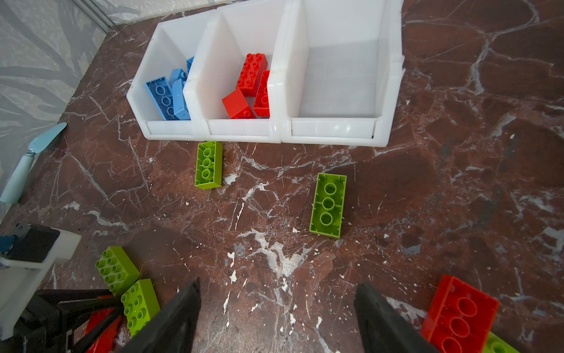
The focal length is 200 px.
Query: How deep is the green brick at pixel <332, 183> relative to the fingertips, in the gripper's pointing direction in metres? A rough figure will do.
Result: around 0.14 m
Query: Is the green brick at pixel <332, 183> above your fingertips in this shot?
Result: yes
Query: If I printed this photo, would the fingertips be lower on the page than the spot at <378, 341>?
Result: no
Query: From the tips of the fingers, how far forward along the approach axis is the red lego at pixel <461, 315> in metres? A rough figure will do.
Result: around 0.03 m
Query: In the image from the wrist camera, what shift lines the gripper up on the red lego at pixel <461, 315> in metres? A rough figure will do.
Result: right: 0.16 m / down: 0.08 m
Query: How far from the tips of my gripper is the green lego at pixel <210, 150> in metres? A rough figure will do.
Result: around 0.24 m
